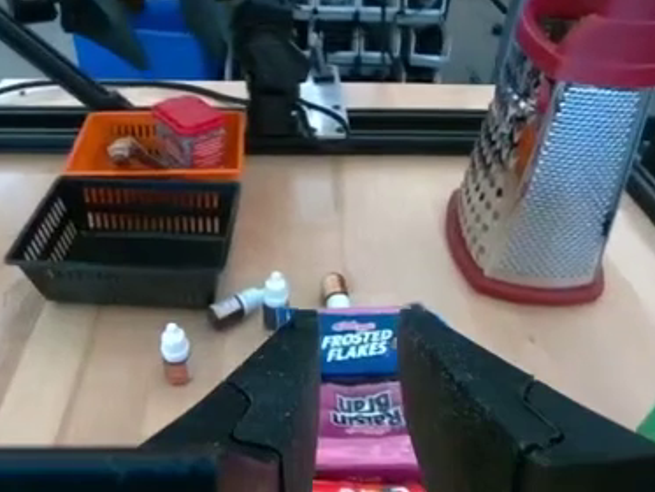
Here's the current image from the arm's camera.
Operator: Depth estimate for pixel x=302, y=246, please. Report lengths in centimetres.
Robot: 49.9cm.
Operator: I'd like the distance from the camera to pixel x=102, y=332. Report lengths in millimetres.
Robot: 410mm.
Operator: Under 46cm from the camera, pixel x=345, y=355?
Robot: Yes.
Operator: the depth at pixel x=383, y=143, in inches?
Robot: 24.4in.
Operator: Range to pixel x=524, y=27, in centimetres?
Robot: 40.5cm.
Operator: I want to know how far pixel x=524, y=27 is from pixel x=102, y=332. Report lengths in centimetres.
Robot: 37.6cm.
